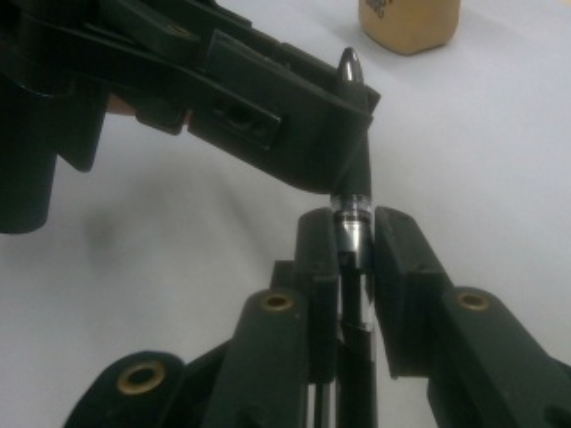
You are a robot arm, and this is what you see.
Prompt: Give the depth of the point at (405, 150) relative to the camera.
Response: Approximately 0.222m

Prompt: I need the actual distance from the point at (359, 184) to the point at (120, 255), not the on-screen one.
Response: Approximately 0.145m

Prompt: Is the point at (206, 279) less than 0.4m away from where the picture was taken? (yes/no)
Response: Yes

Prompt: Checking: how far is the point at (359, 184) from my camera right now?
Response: Approximately 0.088m

